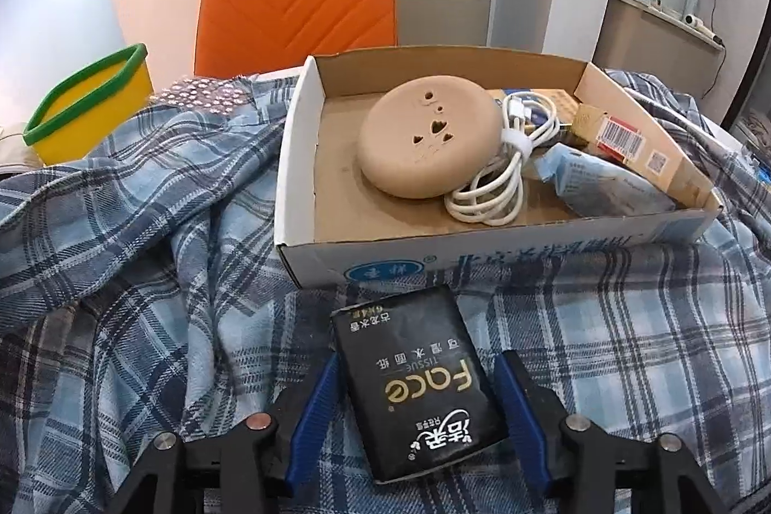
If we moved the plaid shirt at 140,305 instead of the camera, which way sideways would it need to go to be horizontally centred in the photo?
right
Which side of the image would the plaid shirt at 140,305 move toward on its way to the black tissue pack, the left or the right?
right
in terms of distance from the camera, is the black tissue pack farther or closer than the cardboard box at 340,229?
closer
